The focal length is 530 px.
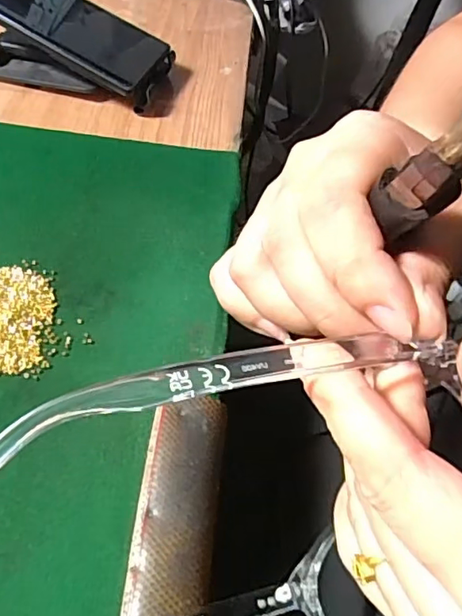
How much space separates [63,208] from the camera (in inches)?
13.90

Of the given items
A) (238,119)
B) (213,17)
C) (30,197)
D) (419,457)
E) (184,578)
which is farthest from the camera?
(213,17)

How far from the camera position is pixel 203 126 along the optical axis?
1.352 feet

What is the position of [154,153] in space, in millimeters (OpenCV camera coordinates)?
(-60, -119, 391)

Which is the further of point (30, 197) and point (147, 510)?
point (30, 197)

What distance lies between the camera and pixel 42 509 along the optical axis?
0.26 m

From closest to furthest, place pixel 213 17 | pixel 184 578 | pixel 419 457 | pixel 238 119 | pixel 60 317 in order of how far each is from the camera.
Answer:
pixel 419 457, pixel 184 578, pixel 60 317, pixel 238 119, pixel 213 17

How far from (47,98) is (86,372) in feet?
0.83

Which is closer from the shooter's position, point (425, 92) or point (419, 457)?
point (419, 457)

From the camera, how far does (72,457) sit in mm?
275

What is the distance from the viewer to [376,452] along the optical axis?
0.425 feet

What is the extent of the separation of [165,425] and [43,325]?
92 mm

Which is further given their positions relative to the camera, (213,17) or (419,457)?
(213,17)

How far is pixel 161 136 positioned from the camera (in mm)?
404

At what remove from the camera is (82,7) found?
394mm

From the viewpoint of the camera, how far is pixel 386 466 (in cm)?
12.7

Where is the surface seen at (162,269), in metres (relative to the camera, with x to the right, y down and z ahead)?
(-0.046, -0.026, 0.340)

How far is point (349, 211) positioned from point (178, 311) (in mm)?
191

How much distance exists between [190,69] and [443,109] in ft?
0.85

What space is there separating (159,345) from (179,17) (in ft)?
1.17

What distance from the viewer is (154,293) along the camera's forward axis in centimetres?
32.9

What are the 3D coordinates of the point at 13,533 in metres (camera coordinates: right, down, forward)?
(-0.104, 0.105, 0.252)

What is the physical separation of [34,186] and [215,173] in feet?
0.44
